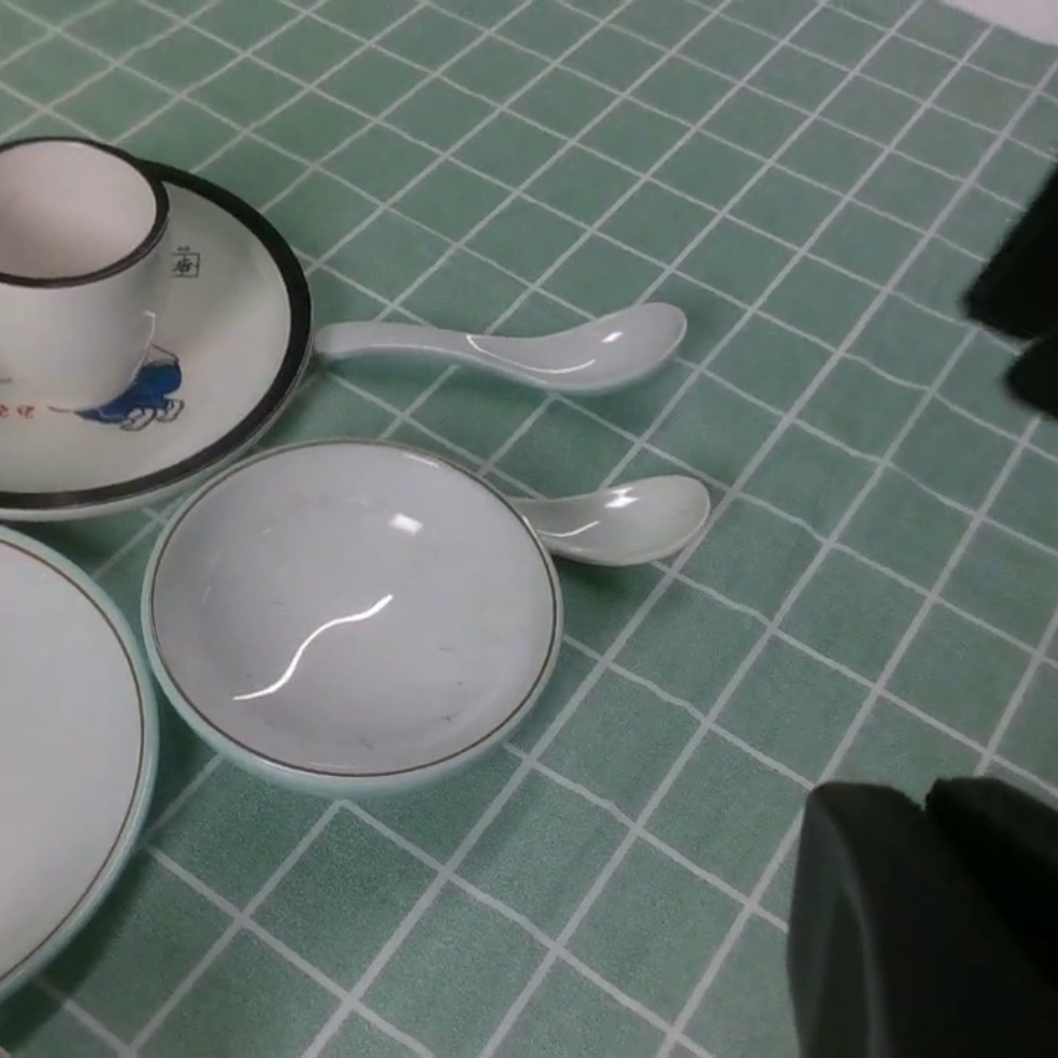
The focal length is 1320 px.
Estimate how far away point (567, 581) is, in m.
0.47
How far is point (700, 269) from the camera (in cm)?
57.6
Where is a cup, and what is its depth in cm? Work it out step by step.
Location: (47, 215)
Opposite edges: (36, 387), (54, 138)
Apparent span = √((54 − 36)² + (387 − 138)²) = 250 px
Actual span ≈ 8.6 cm
Depth = focal length × actual span / apparent span = 1320 × 8.6 / 250 = 45.4 cm
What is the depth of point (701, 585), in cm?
47.4
